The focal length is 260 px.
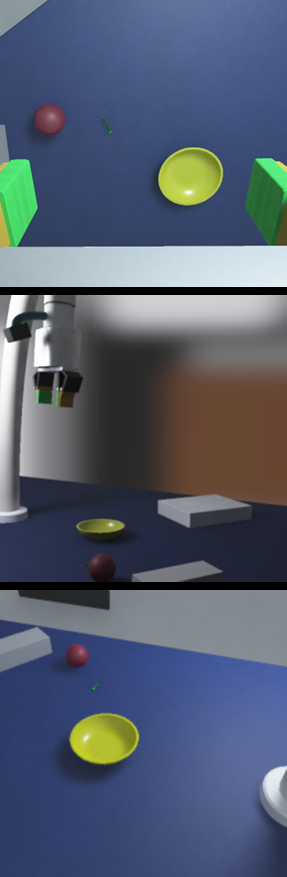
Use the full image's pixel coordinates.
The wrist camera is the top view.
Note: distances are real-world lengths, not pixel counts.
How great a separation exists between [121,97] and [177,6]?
13.9 cm

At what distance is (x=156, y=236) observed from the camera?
468 mm

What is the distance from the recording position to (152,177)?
0.42 m

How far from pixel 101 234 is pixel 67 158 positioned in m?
0.15

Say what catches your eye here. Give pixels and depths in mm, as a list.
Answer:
- bolt (109, 131): 383 mm
- bowl (190, 176): 424 mm
- ball (49, 119): 332 mm

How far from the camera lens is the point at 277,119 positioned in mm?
406

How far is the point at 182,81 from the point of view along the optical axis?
14.59 inches

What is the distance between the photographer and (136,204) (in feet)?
1.44

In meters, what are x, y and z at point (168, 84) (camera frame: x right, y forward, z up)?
(0.036, 0.371, 0.084)

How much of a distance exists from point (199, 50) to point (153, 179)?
0.679 ft

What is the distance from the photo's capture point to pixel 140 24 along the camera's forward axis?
13.31 inches

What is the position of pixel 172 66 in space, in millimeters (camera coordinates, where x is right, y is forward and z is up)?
(40, 362, 108)

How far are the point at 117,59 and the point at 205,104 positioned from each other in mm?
143

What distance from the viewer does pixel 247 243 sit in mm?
491

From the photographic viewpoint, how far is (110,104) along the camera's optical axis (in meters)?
0.37
